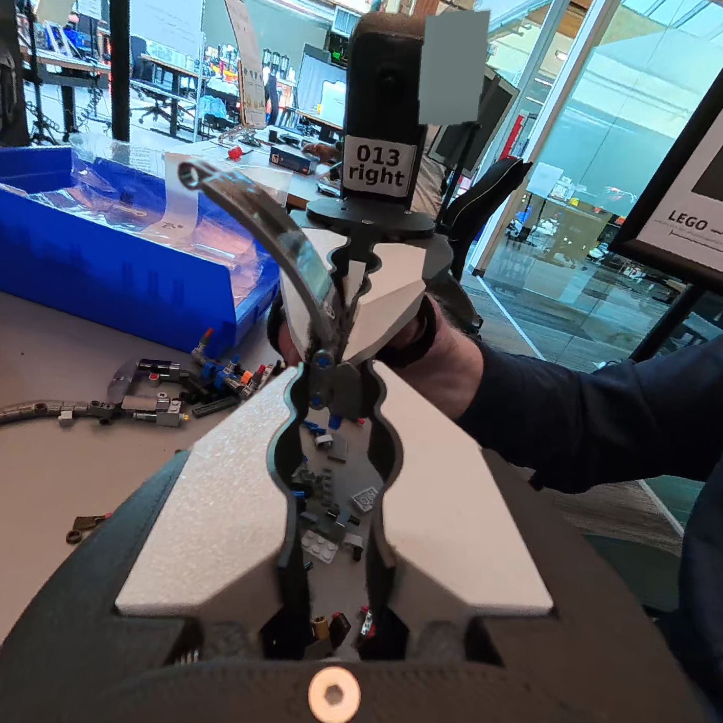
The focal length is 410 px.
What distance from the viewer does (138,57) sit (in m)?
4.86

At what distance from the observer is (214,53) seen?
5050 millimetres

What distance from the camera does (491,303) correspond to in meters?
3.76

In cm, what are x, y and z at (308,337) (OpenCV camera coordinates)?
(-1.9, -0.7, 14.1)

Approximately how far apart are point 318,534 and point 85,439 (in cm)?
17.6

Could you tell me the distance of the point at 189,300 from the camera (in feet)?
1.20

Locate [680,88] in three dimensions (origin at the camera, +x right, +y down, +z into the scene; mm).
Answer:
(2359, -1986, 3520)

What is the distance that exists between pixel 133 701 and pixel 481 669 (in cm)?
4.2

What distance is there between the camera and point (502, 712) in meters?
0.04

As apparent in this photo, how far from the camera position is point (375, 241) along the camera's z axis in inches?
8.95

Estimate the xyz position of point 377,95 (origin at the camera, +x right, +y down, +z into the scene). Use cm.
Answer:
(0.6, -13.0, 22.5)

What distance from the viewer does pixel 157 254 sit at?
1.135 feet

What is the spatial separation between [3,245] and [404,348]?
1.204 ft

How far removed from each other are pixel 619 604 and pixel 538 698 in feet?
0.08

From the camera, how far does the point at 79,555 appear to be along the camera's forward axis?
0.209 feet

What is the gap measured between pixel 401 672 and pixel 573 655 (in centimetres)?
2.5

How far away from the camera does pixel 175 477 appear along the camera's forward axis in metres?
0.08
